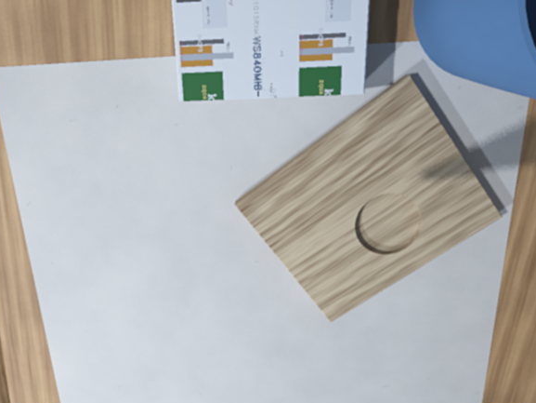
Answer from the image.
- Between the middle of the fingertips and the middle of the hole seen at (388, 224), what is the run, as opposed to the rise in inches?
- 3.0 in.
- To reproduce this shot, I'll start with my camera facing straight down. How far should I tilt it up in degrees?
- 17 degrees.
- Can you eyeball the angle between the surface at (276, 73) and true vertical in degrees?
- 90 degrees.
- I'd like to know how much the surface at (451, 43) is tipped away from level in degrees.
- 87 degrees.
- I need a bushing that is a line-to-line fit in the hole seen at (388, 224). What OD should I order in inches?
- 1.5 in.
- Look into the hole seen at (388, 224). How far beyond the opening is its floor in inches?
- 0.2 in.
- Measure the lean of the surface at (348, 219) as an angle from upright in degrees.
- 90 degrees.
